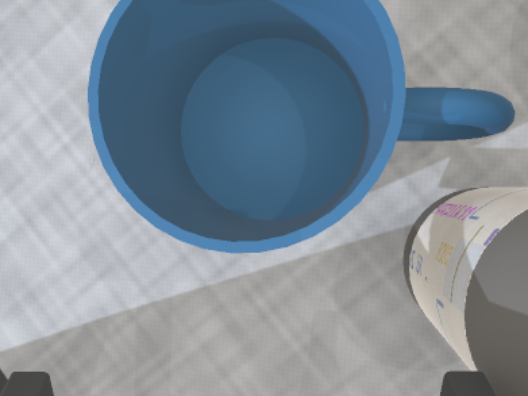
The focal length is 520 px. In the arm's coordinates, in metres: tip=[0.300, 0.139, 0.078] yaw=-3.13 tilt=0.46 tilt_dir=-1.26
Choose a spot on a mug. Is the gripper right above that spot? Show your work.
Mug: at (259, 95)
Going straight down, the gripper lands at: (280, 292)
Offset right in the image: about -0.007 m
Offset up in the image: about 0.083 m
Image right, in the arm's axes = (cos(yaw), sin(yaw)) = (cos(-3.13), sin(-3.13)) = (-1.000, -0.012)
Image up, in the arm's axes = (-sin(yaw), cos(yaw)) = (0.012, -1.000)
Move = offset right * image right + offset up * image up = -0.007 * (-1.000, -0.012) + 0.083 * (0.012, -1.000) = (0.008, -0.083) m
Target = tip + move = (0.300, 0.139) + (0.008, -0.083) = (0.308, 0.056) m
Length of the move = sqrt(0.008^2 + (-0.083)^2) = 0.083 m
Lined up (within 0.02 m)? 0.083 >= 0.02, so no
